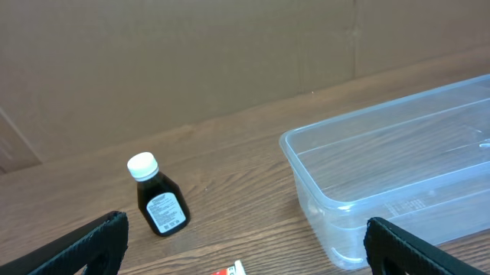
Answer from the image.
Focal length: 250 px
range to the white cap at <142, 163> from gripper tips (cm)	21.5
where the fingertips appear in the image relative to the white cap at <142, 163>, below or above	below
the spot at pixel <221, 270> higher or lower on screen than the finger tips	lower
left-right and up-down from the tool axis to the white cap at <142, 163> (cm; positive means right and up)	[-11.6, -7.5]
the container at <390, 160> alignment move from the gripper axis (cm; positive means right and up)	[+20.4, -11.0]
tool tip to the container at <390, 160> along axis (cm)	22.9
